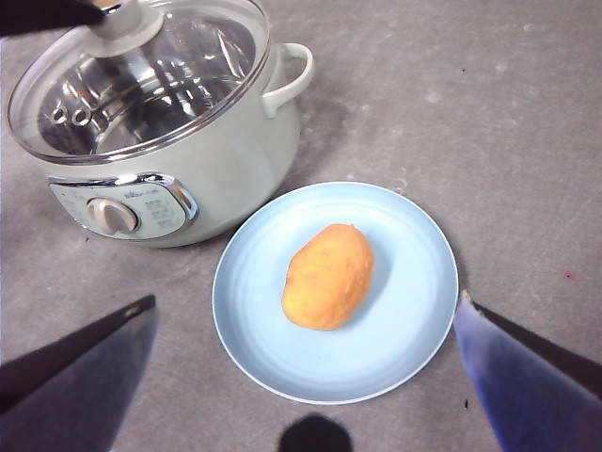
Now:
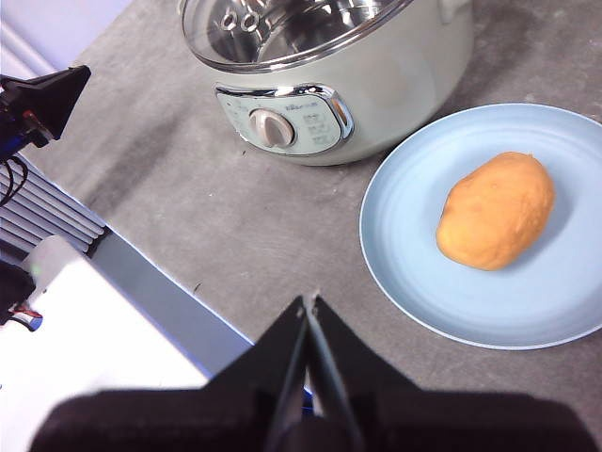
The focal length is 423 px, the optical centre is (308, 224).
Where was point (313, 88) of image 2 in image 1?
[153, 177]
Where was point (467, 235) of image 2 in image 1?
[307, 301]
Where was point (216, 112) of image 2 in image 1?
[53, 200]
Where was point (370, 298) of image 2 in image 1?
[228, 375]
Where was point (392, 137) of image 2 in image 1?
[238, 214]
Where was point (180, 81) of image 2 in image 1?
[11, 168]
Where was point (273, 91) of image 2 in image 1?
[110, 181]
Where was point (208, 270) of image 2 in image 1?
hidden
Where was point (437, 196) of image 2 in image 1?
[284, 266]
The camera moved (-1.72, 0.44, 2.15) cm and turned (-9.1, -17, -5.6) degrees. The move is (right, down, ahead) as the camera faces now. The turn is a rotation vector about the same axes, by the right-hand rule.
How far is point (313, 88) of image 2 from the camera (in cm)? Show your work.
In image 1: (153, 177)
Lens distortion: small
With the camera's turn undone = (153, 177) rotated by (9.1, 17, 5.6) degrees = (291, 103)
Shift in x = 291 − 313 = -22 px
Pixels from centre = 291 − 308 = -17 px
Depth = (focal length × move right − pixels from centre × move ahead) / shift = (423 × (-1.72) − (-17) × 2.15) / (-22) = (-727.56 − (-36.55)) / (-22) = -691.01 / (-22) = 31.4 cm
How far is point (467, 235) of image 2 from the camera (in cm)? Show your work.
In image 1: (307, 301)
Lens distortion: small
With the camera's turn undone = (307, 301) rotated by (9.1, 17, 5.6) degrees = (431, 240)
Shift in x = 431 − 467 = -36 px
Pixels from centre = 431 − 308 = 123 px
Depth = (focal length × move right − pixels from centre × move ahead) / shift = (423 × (-1.72) − 123 × 2.15) / (-36) = (-727.56 − 264.45) / (-36) = -992.01 / (-36) = 27.6 cm
